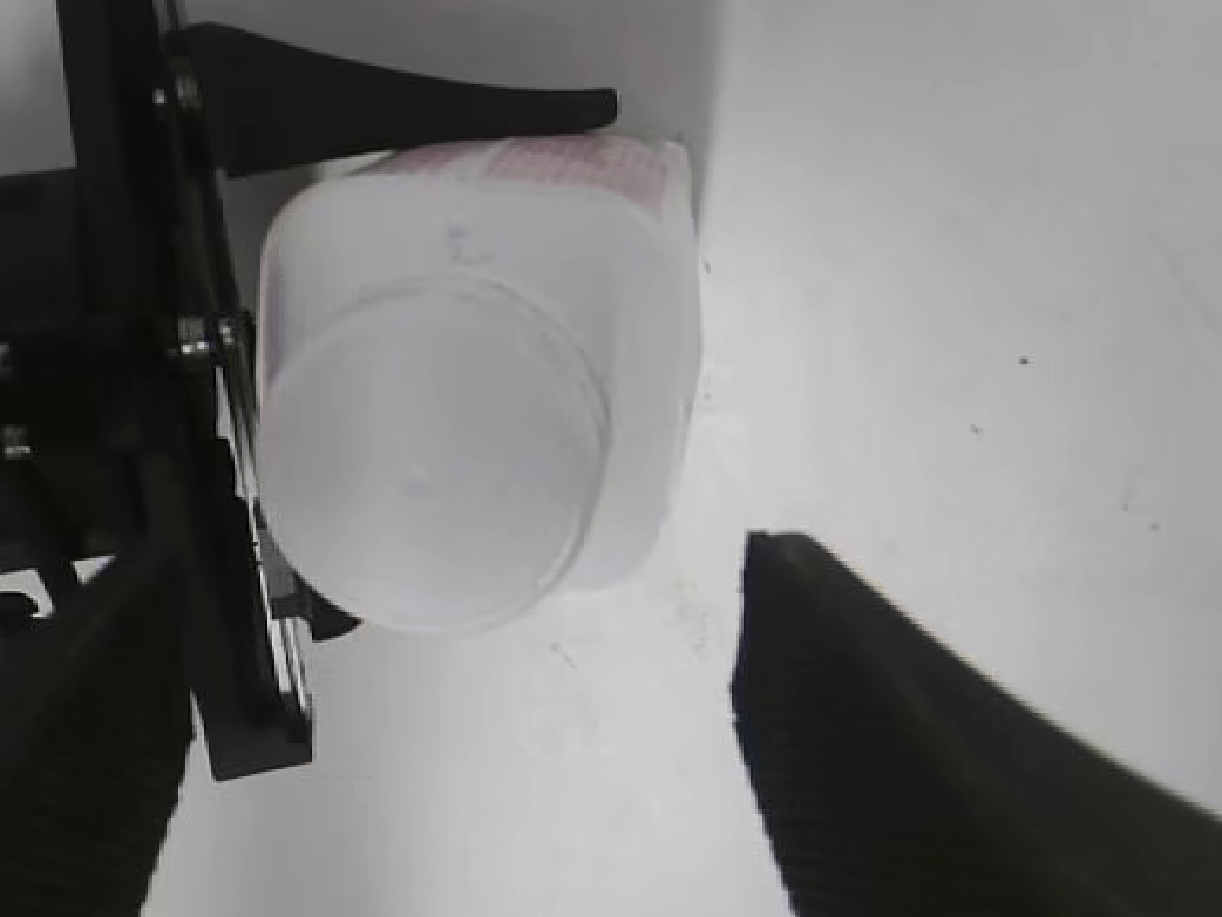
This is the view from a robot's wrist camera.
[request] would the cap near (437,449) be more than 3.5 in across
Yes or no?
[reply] No
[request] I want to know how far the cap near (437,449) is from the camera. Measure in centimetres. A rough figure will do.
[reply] Approx. 12 cm
